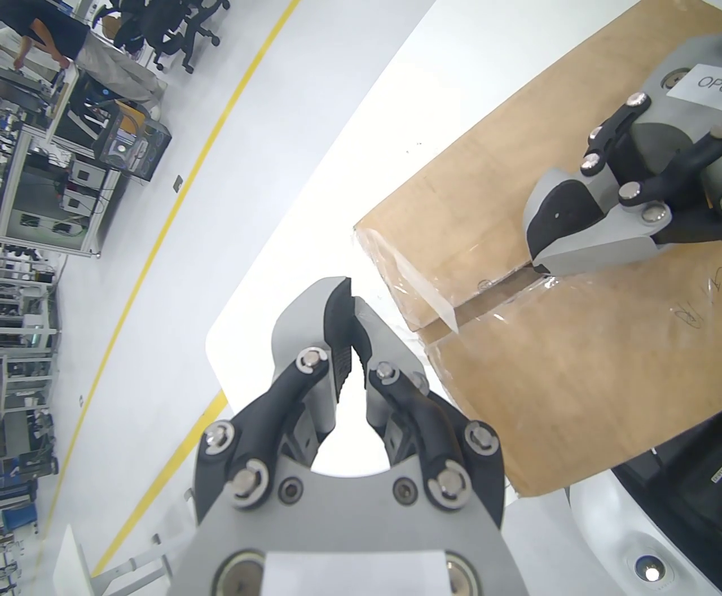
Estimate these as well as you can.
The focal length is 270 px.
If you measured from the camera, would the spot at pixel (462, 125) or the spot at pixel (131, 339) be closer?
Pretty sure it's the spot at pixel (462, 125).

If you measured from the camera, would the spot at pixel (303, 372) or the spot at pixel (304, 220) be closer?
Pretty sure it's the spot at pixel (303, 372).

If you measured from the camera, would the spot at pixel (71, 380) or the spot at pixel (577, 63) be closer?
Pretty sure it's the spot at pixel (577, 63).

